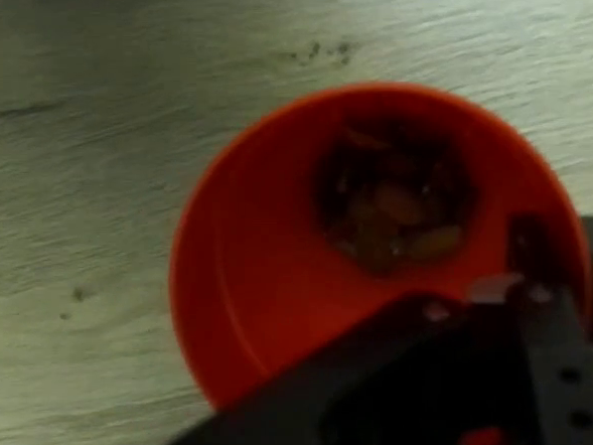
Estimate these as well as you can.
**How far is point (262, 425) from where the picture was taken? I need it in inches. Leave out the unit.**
3.8

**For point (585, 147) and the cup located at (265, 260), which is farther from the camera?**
point (585, 147)

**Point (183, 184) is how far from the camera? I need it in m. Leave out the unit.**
0.289

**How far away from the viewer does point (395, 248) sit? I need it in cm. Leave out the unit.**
21.5

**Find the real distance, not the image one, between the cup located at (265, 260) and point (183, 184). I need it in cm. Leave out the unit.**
9.9

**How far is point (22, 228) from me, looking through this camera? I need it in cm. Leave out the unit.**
30.2

